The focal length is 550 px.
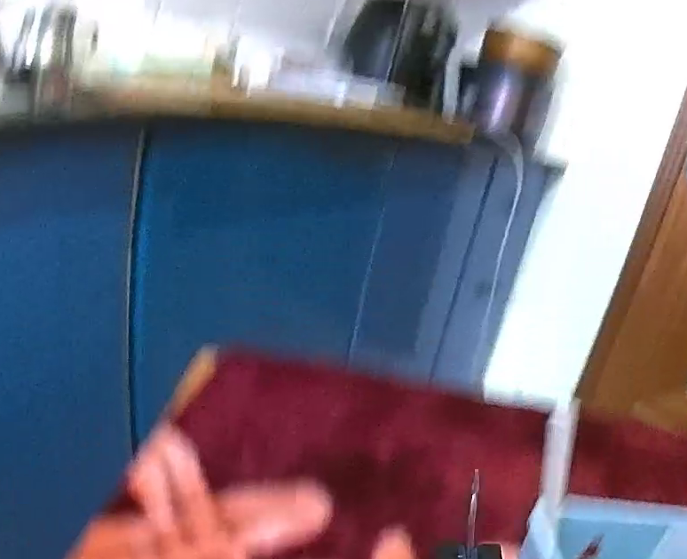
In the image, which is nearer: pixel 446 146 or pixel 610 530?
pixel 610 530

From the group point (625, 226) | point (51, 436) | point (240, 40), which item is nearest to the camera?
point (51, 436)

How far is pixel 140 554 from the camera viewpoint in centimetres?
24.5

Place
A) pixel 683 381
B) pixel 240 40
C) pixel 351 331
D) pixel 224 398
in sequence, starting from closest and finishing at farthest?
pixel 224 398, pixel 351 331, pixel 240 40, pixel 683 381

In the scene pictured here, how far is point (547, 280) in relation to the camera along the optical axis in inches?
61.55

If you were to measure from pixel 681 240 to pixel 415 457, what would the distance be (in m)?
1.195

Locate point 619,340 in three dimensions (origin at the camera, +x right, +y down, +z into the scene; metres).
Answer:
(0.744, 0.147, 1.352)

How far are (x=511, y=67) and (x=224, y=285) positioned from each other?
38.99 inches

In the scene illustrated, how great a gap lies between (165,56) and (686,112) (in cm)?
122.6

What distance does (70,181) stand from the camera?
509mm

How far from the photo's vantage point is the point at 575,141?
1.459 meters

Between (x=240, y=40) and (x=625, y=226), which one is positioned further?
(x=625, y=226)

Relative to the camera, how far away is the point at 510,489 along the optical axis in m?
0.347

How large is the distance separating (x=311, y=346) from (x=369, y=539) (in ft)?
2.165

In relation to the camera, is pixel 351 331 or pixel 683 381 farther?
pixel 683 381

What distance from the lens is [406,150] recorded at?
3.074ft

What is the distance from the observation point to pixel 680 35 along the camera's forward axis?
1.217 metres

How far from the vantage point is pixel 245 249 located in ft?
2.433

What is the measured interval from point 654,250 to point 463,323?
0.547m

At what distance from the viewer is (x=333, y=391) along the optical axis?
43.1cm

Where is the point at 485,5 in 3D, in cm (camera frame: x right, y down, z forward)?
(38.5, -90.0, 157.3)

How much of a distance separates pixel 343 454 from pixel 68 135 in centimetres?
40.8

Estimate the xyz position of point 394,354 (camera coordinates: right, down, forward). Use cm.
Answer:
(11.1, 16.2, 118.2)
